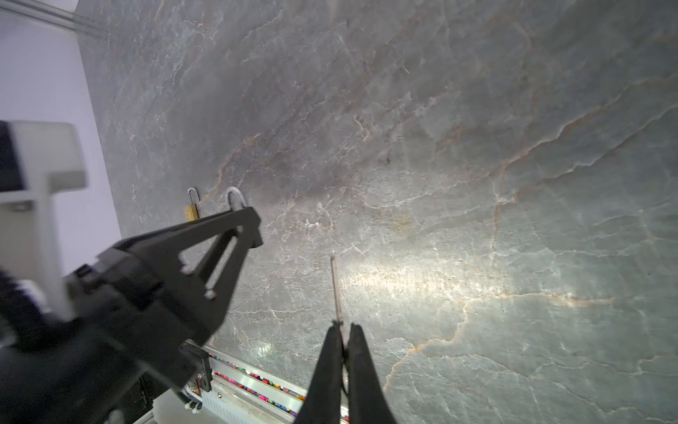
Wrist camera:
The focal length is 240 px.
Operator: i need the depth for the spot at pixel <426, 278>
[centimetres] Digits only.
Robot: 19.6
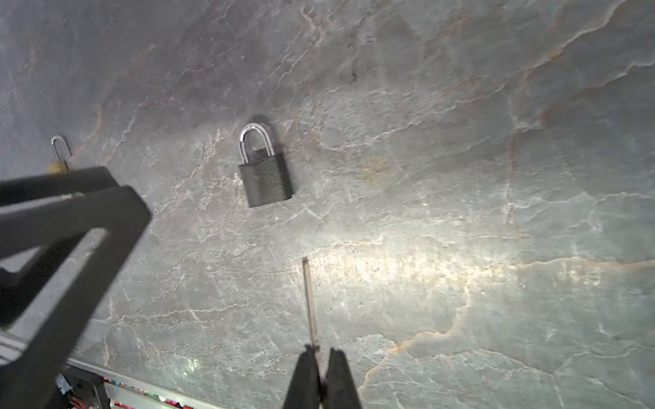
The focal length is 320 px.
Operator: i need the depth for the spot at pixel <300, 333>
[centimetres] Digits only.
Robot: 24.1
